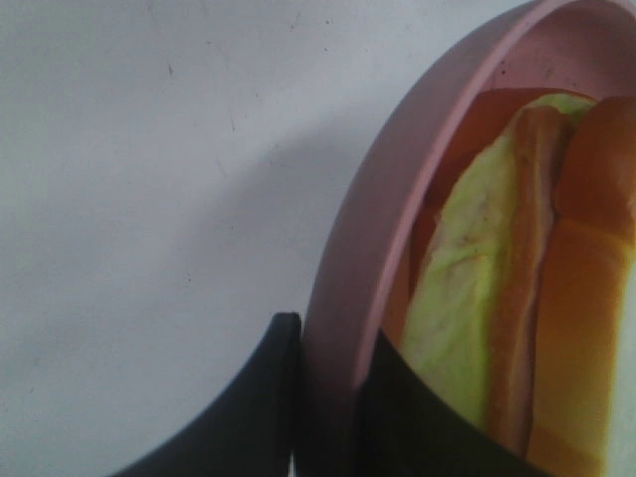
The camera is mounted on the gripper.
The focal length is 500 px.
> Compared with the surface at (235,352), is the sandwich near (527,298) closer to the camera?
yes
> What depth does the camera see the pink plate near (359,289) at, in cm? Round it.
9 cm
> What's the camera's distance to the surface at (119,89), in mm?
233 mm
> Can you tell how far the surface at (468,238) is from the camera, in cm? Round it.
12 cm
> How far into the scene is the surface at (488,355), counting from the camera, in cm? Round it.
12 cm
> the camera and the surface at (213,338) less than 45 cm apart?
yes
